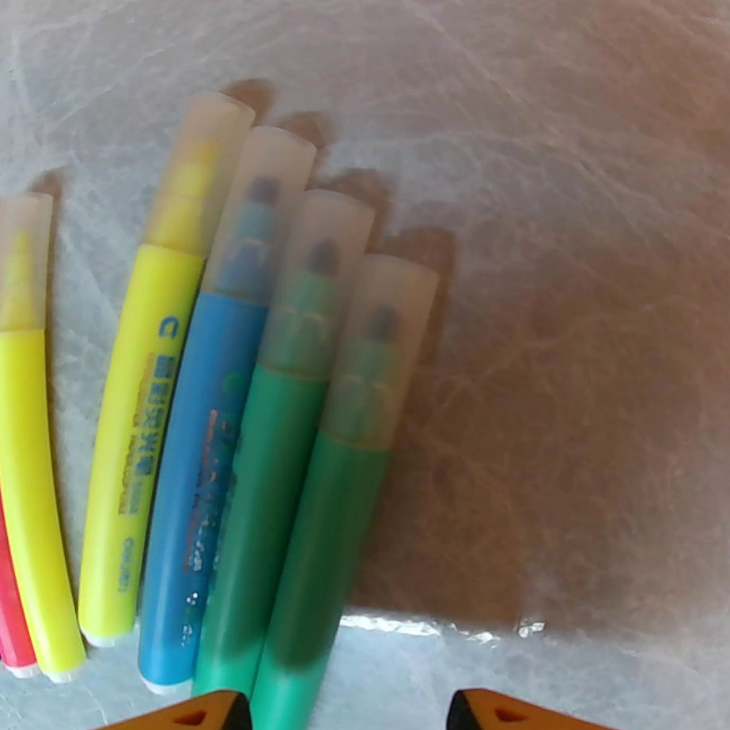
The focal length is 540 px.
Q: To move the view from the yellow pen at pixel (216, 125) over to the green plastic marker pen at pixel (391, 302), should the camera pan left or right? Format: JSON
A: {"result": "right"}
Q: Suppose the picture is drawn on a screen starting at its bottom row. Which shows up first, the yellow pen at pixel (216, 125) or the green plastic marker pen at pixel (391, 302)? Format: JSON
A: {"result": "the green plastic marker pen"}
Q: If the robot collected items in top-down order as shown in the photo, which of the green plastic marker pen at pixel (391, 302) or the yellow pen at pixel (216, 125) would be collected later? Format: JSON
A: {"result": "the green plastic marker pen"}
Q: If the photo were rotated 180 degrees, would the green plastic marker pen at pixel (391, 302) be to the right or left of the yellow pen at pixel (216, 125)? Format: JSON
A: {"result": "left"}
